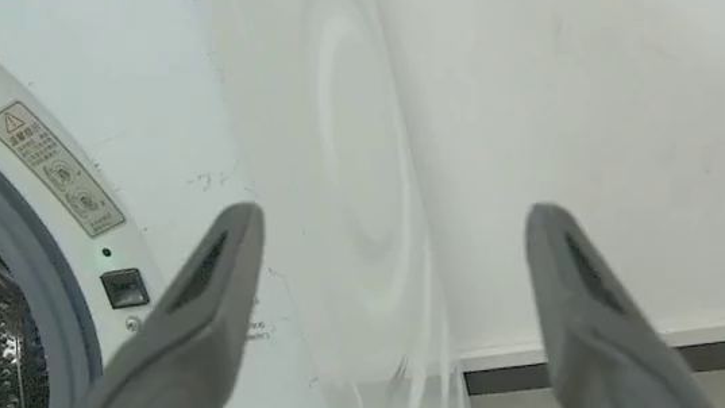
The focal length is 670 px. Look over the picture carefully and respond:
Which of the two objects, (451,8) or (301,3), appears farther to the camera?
(451,8)

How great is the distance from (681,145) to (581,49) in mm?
168

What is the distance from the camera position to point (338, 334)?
0.393m

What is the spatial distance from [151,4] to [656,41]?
2.055 feet

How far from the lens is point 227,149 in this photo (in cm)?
30.7

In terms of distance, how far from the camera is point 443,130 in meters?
0.816

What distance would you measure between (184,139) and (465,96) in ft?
1.770

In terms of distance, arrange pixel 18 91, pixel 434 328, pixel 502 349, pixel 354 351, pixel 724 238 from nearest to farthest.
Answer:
1. pixel 18 91
2. pixel 354 351
3. pixel 434 328
4. pixel 724 238
5. pixel 502 349

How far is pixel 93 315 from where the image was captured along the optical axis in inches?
15.04

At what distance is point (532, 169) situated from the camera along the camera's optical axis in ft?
2.676

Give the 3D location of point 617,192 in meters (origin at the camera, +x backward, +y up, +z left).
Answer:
(-0.807, 0.014, -0.314)

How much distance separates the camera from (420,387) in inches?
24.35

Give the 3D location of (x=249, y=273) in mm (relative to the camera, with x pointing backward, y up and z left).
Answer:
(-100, -10, 17)

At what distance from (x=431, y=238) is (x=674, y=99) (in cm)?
33.4

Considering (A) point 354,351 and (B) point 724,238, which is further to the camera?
(B) point 724,238

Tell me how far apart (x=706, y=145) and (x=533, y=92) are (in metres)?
0.213

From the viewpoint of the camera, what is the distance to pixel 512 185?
32.59 inches

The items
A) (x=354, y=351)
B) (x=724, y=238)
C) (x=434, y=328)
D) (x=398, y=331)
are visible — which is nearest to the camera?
(x=354, y=351)

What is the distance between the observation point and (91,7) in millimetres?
293

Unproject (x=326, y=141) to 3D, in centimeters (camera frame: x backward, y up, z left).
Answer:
(-44.3, 4.2, 2.4)

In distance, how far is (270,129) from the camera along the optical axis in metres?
0.346

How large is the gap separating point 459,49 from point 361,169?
0.312 metres
